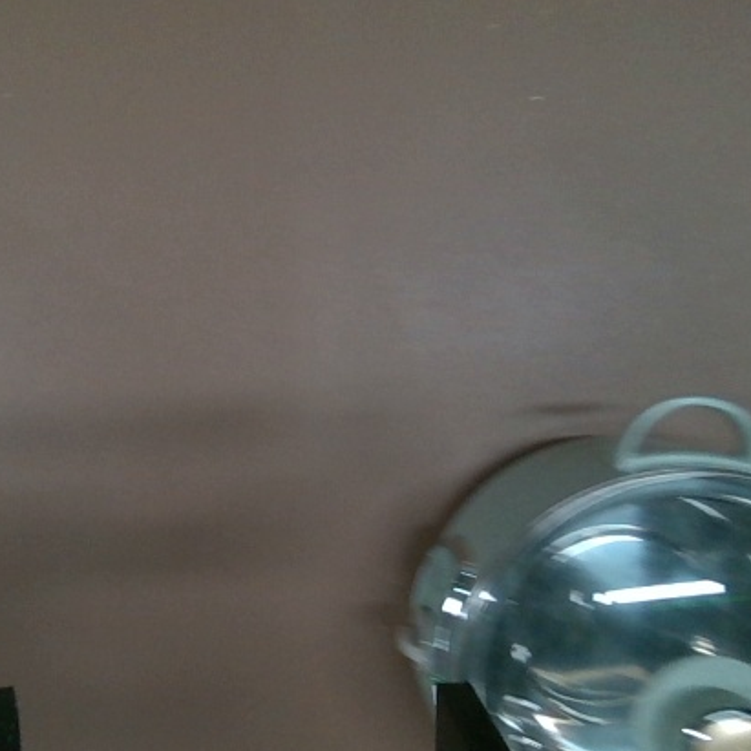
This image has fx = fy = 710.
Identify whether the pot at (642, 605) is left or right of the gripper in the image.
right
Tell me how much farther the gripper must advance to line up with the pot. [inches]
10.7 inches
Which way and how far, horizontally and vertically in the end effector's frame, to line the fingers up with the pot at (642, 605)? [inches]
right 9.7 inches and down 3.0 inches
